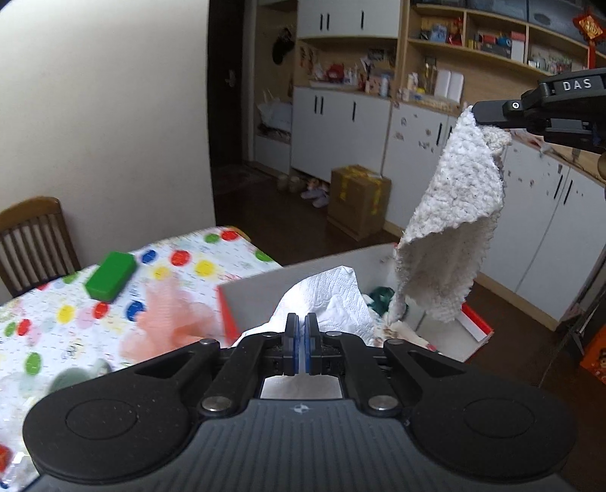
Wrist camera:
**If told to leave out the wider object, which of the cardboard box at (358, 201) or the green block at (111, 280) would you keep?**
the green block

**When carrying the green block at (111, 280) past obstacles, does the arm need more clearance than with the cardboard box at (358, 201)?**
no

